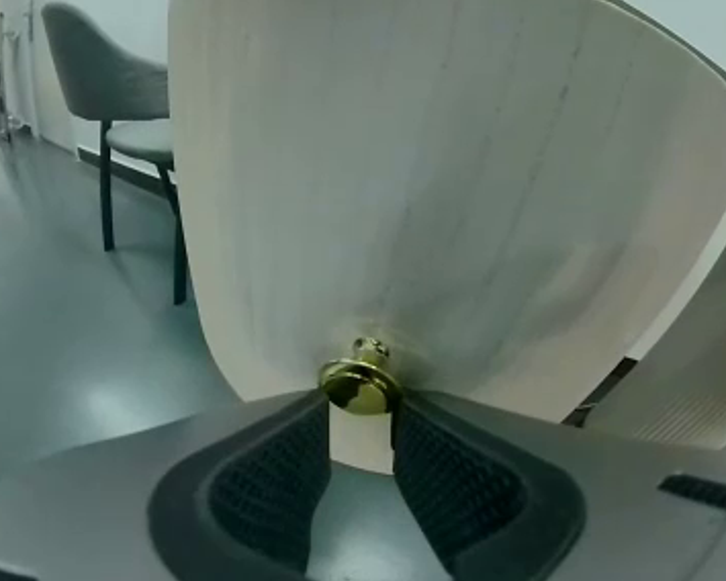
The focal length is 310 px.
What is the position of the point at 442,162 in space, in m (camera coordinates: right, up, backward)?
(0.021, 0.033, -0.075)

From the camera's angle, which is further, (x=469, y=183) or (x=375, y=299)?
(x=375, y=299)

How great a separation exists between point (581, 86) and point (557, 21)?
1.6 centimetres

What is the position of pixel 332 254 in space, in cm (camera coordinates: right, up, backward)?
(-1.0, 1.1, -9.8)

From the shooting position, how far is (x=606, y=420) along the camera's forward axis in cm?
66.4

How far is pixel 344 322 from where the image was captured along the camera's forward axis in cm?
10.9

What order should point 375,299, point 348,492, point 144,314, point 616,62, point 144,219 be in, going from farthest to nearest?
point 144,219, point 144,314, point 348,492, point 375,299, point 616,62

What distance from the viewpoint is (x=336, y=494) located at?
2.001 ft

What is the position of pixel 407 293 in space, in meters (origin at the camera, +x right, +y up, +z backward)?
(0.015, -0.001, -0.101)

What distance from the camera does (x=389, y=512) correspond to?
0.585 metres

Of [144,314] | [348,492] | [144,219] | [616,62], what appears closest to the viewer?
[616,62]

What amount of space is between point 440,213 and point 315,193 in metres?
0.038

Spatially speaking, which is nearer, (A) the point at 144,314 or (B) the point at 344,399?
(B) the point at 344,399

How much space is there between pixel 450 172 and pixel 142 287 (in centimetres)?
110.8

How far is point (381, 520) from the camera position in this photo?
575 millimetres

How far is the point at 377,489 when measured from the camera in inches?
24.23

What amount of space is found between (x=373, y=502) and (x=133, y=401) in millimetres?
583

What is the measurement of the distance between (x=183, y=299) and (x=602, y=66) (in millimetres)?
1031

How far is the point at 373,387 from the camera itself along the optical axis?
0.343 feet

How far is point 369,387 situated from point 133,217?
151.6 cm

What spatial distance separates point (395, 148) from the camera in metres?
0.076

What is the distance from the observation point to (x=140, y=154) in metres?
0.677

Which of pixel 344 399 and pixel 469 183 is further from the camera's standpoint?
pixel 344 399
